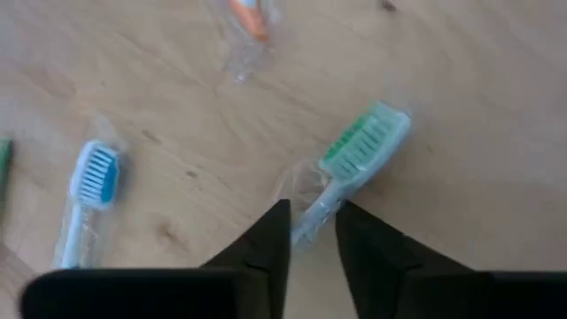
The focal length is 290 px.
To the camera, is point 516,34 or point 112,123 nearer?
point 516,34

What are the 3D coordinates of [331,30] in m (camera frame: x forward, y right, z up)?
(0.104, 0.017, 0.047)

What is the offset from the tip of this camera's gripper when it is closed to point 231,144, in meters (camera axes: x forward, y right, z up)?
(0.009, -0.033, 0.025)

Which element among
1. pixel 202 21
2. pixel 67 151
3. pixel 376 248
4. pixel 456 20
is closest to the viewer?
pixel 376 248

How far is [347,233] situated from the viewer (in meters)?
0.090

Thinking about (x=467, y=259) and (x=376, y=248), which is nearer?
(x=376, y=248)

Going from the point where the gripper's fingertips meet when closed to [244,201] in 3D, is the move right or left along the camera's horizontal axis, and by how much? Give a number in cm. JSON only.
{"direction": "left", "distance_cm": 2.7}

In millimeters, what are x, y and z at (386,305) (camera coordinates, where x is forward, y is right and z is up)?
(65, 23, -33)

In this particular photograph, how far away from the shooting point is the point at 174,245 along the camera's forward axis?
0.427 ft

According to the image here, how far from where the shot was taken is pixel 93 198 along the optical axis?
0.132m

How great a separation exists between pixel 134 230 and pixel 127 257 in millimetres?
15

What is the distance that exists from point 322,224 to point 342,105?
0.045 meters

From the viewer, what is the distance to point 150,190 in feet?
0.434

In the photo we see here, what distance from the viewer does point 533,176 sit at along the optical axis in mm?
89

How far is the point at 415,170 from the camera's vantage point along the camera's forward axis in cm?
9.9

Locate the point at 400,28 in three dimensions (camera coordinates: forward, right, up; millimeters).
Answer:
(97, 39, 45)

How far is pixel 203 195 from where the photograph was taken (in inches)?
4.88

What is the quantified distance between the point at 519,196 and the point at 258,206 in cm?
9.0

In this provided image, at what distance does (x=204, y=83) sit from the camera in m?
0.121

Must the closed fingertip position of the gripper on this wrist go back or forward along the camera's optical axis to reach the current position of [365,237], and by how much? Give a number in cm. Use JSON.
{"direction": "back", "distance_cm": 3.4}

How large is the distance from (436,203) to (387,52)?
0.179 feet

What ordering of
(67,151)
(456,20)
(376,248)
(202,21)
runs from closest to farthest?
(376,248) < (456,20) < (202,21) < (67,151)

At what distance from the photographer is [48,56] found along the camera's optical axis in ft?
0.479

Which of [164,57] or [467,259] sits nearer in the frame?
[467,259]

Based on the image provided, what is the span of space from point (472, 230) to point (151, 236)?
0.431 feet

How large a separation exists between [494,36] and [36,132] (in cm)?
21.0

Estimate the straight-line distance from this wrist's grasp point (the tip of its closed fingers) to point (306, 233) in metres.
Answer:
0.010
